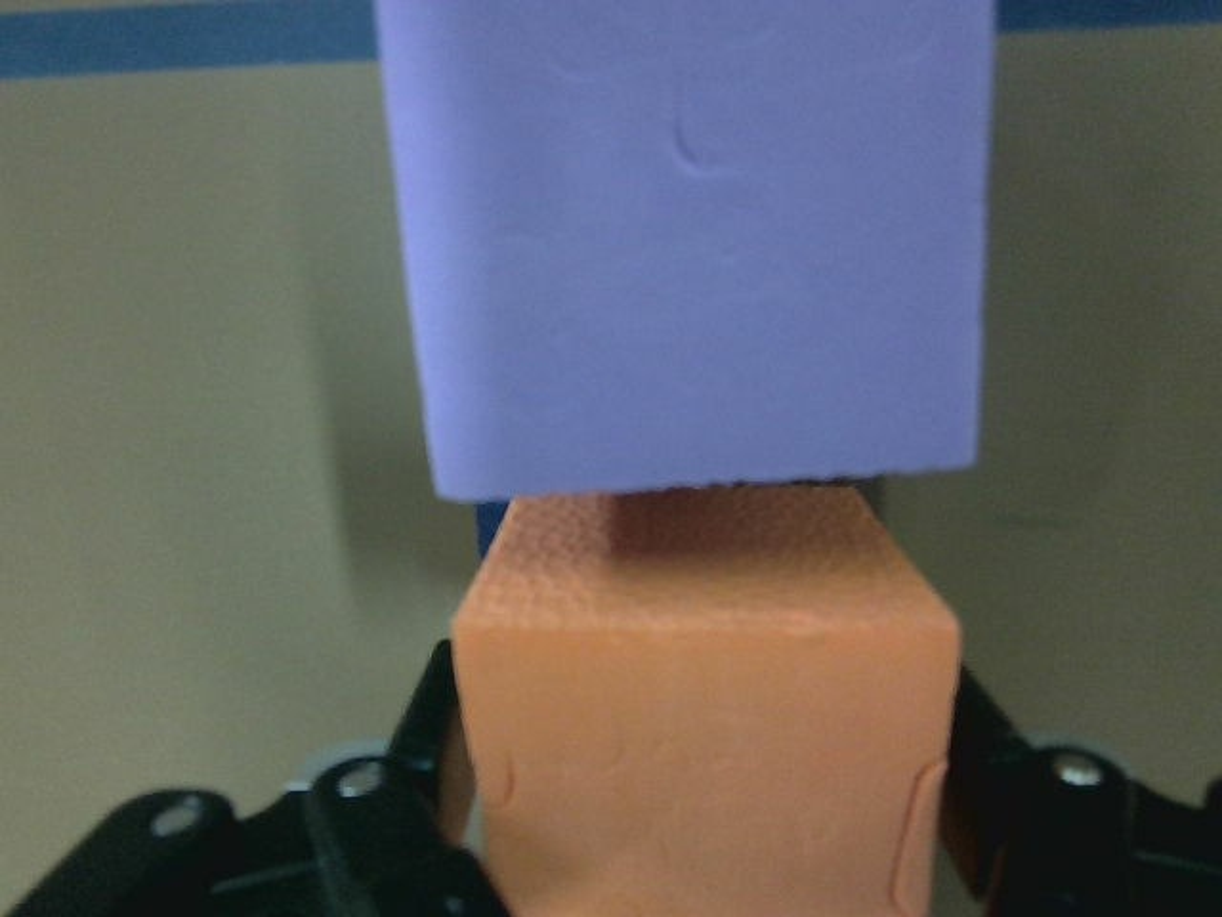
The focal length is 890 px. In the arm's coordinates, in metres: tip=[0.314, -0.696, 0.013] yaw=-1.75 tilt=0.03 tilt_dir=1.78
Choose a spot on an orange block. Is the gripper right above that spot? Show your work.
Orange block: pixel (707, 726)
Where the gripper would land: (691, 672)
Error right in the image ≈ 0.001 m
Error up in the image ≈ 0.016 m (measured parallel to the ground, though from here the point appears below the landing spot)
Image right, in the arm's axes = (cos(yaw), sin(yaw)) = (cos(-1.75), sin(-1.75)) = (-0.178, -0.984)
Image up, in the arm's axes = (-sin(yaw), cos(yaw)) = (0.984, -0.178)
Move = error right × image right + error up × image up = 0.001 × (-0.178, -0.984) + 0.016 × (0.984, -0.178) = (0.016, -0.004) m
Target = tip + move = (0.314, -0.696) + (0.016, -0.004) = (0.330, -0.700) m
Distance to move = √(0.016² + (-0.004)²) = 0.016 m
Lined up (within 0.02 m)? 0.016 < 0.02, so yes
